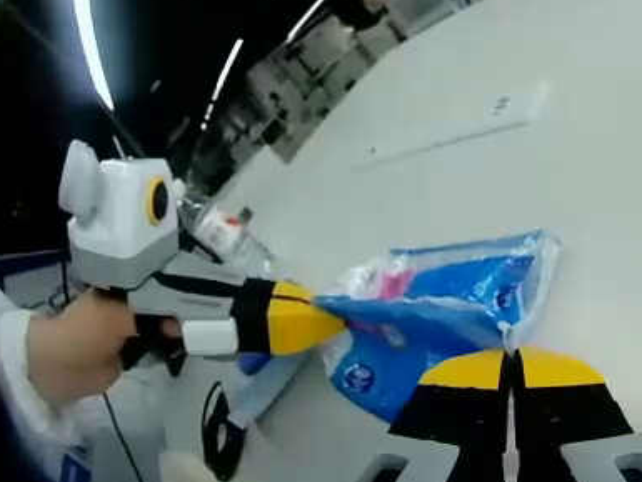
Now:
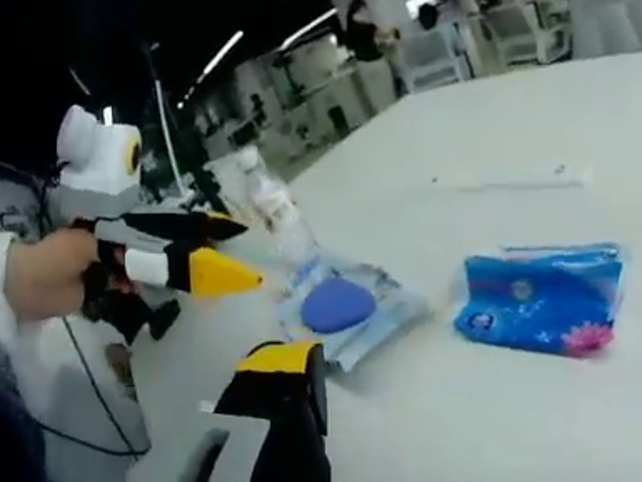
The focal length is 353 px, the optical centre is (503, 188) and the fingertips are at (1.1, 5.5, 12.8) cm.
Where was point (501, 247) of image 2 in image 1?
[397, 251]
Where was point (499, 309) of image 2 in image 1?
[375, 360]
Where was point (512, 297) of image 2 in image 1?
[387, 342]
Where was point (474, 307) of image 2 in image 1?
[354, 356]
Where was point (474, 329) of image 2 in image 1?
[353, 388]
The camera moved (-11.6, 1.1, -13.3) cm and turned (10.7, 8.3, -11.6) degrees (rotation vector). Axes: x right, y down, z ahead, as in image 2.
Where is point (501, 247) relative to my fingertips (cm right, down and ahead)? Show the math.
In image 1: (397, 251)
Lens distortion: small
Without the rotation = (397, 251) rotated by (-10.7, -8.3, 11.6) degrees = (313, 297)
Shift in x = 313 - 501 = -188 px
Pixels from centre = 313 - 503 = -190 px
Depth = (focal length × move right - pixels from centre × move ahead) / shift = (353 × (-11.6) - (-190) × (-13.3)) / (-188) = (-4094.8 - 2527) / (-188) = -6621.8 / (-188) = 35.2 cm
Right of the camera = (x - centre x) × depth / focal length = (501 - 503) × 35.2 / 353 = -0.2 cm
Down from the camera = (y - centre y) × depth / focal length = (247 - 188) × 35.2 / 353 = 5.9 cm
Offset = (right, down, depth) - fingertips = (-0.2, 5.9, 35.2) - (1.1, 5.5, 12.8) = (-1.3, 0.4, 22.4) cm
Would closing now pinch that exact spot? no
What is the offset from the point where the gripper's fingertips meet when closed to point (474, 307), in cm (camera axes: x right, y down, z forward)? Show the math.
In image 1: (354, 356)
Lens distortion: too large to triangulate
Estimated depth ≈ 28.5 cm
Right of the camera ≈ -2.4 cm
Down from the camera ≈ 10.0 cm
Offset = (right, down, depth) - fingertips = (-2.4, 10.0, 28.5) - (1.1, 5.5, 12.8) = (-3.5, 4.5, 15.7) cm
Would closing now pinch that exact spot? no
